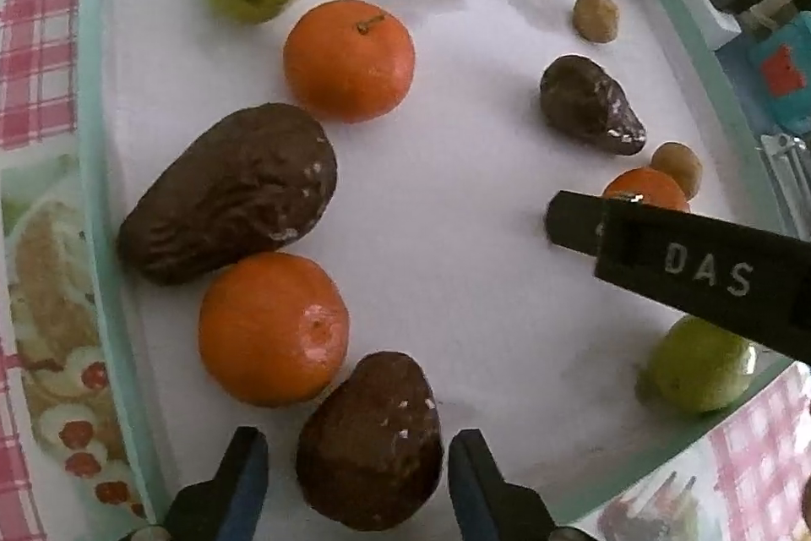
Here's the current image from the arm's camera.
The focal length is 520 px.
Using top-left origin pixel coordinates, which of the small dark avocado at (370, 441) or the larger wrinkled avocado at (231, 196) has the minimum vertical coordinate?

the larger wrinkled avocado

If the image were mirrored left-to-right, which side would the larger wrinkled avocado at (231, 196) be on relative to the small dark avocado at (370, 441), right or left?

right

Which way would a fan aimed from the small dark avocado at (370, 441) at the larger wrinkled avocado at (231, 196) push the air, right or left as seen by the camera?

left

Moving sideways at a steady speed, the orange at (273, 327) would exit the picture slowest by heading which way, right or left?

right

